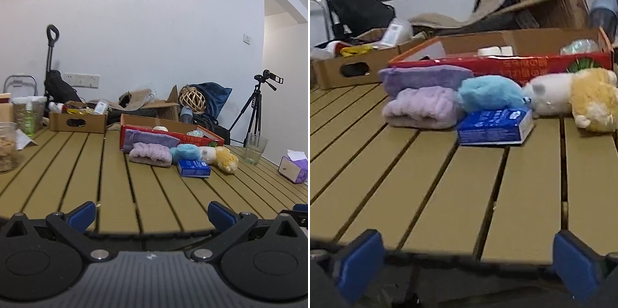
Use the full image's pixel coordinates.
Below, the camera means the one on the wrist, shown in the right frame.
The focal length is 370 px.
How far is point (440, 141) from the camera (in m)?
0.43
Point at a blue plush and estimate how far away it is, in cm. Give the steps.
Pixel: (490, 92)
Edge pixels: (456, 95), (524, 93)
Size in the image = √((524 − 456)² + (95 − 93)²) = 68 px
Physical size ≈ 8.2 cm
Depth = focal length × physical size / size in the image = 370 × 8.2 / 68 = 44.6 cm
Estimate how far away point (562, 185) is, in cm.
32.0
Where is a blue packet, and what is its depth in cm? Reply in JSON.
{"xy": [495, 127], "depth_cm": 39.3}
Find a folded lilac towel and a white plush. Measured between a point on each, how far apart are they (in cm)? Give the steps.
Folded lilac towel: at (424, 107), depth ≈ 44.1 cm
White plush: at (550, 92), depth ≈ 43.0 cm
Offset in the image plane ≈ 15.2 cm
Depth offset = 44.1 − 43.0 = 1.1 cm
Distance = √(offset in the image plane² + depth offset²) = √(15.2² + 1.1²) = 15.2 cm
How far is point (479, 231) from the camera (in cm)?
27.2
